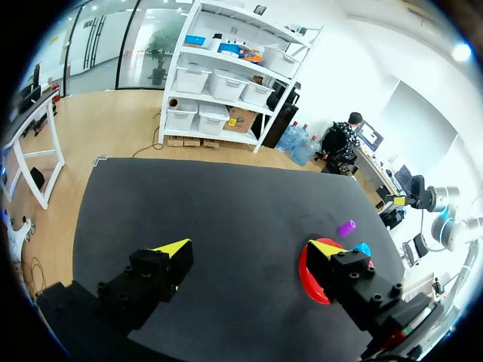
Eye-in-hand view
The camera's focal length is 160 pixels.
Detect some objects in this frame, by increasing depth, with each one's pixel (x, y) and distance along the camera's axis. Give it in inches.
- white metal shelf: [202, 52]; 34.8 in
- white plastic storage bin: [191, 77]; 39.3 in
- white plastic storage bin: [275, 59]; 42.5 in
- white plastic storage bin: [224, 84]; 44.3 in
- white metal shelf: [204, 95]; 45.8 in
- white plastic storage bin: [181, 118]; 50.4 in
- white plastic storage bin: [255, 93]; 52.4 in
- white plastic storage bin: [213, 117]; 53.0 in
- cardboard box: [172, 140]; 55.5 in
- cardboard box: [188, 141]; 58.1 in
- cardboard box: [207, 142]; 62.2 in
- cardboard box: [241, 120]; 64.3 in
- white metal shelf: [230, 136]; 64.4 in
- large blue water bottle: [307, 147]; 73.5 in
- large blue water bottle: [290, 134]; 76.5 in
- large blue water bottle: [302, 133]; 78.1 in
- computer monitor: [369, 135]; 83.1 in

